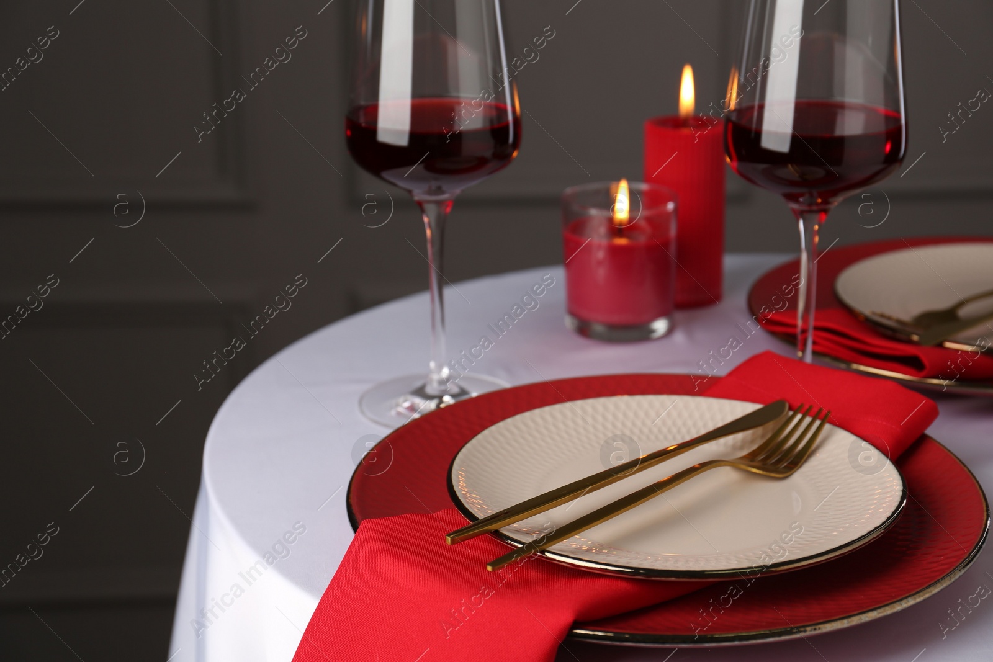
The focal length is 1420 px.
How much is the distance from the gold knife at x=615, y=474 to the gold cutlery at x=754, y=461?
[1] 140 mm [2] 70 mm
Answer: 2
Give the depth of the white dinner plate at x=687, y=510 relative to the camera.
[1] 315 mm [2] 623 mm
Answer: 2
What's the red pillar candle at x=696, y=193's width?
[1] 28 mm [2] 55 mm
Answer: 2
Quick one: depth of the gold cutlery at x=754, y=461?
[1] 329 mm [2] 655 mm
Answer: 2
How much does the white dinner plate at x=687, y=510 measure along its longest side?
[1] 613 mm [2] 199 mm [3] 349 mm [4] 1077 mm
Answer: 2
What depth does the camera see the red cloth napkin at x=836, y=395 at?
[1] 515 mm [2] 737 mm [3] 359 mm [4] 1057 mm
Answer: 2
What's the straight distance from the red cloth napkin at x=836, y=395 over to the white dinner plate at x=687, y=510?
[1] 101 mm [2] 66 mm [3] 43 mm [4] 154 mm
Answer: 4
